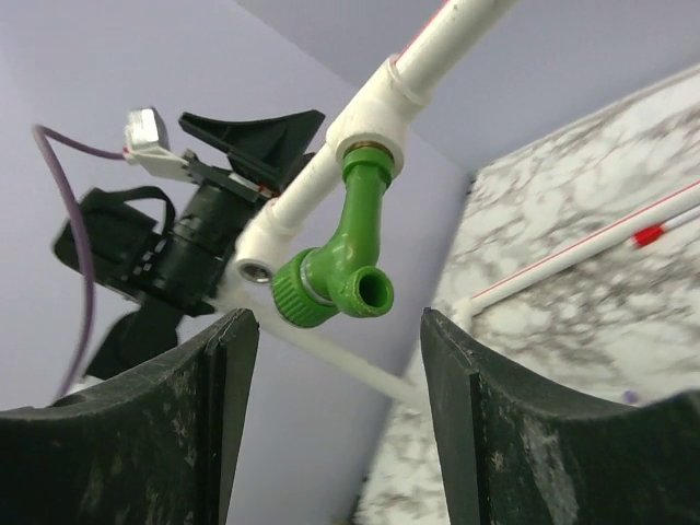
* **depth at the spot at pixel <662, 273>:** 462 millimeters
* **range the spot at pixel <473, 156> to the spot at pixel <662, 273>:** 522 millimeters
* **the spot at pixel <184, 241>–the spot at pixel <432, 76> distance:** 255 millimeters
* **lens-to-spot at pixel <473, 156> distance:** 918 millimeters
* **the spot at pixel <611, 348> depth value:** 467 millimeters
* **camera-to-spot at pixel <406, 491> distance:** 617 millimeters
